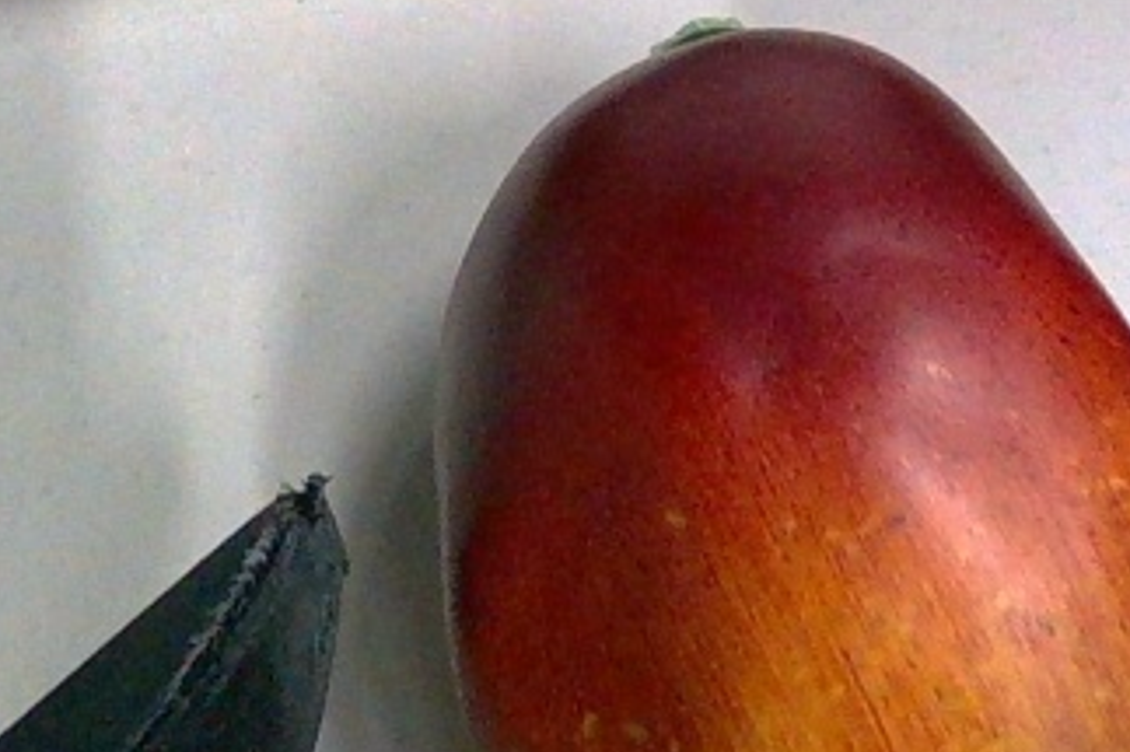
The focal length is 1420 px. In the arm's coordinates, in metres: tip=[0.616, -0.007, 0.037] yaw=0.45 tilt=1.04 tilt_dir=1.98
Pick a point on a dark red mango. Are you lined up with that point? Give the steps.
Dark red mango: at (883, 543)
Where the gripper would land if lowered straight down: (900, 508)
Error right in the image ≈ -0.003 m
Error up in the image ≈ -0.005 m
Image right, in the arm's axes = (cos(yaw), sin(yaw)) = (cos(0.45), sin(0.45)) = (0.900, 0.435)
Image up, in the arm's axes = (-sin(yaw), cos(yaw)) = (-0.435, 0.900)
Move = error right × image right + error up × image up = -0.003 × (0.900, 0.435) + (-0.005) × (-0.435, 0.900) = (-0.001, -0.006) m
Goal = tip + move = (0.616, -0.007) + (-0.001, -0.006) = (0.615, -0.013) m
Distance to move = √((-0.001)² + (-0.006)²) = 0.006 m
Lined up (within 0.02 m)? 0.006 < 0.02, so yes
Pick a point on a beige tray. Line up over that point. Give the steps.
Beige tray: at (43, 194)
Where the gripper would land if lowered straight down: (900, 508)
Error right in the image ≈ -0.089 m
Error up in the image ≈ 0.050 m
Image right, in the arm's axes = (cos(yaw), sin(yaw)) = (cos(0.45), sin(0.45)) = (0.900, 0.435)
Image up, in the arm's axes = (-sin(yaw), cos(yaw)) = (-0.435, 0.900)
Move = error right × image right + error up × image up = -0.089 × (0.900, 0.435) + 0.050 × (-0.435, 0.900) = (-0.102, 0.006) m
Goal = tip + move = (0.616, -0.007) + (-0.102, 0.006) = (0.514, -0.001) m
Distance to move = √((-0.102)² + 0.006²) = 0.102 m
Lined up before moving (within 0.02 m)? 0.102 ≥ 0.02, so no
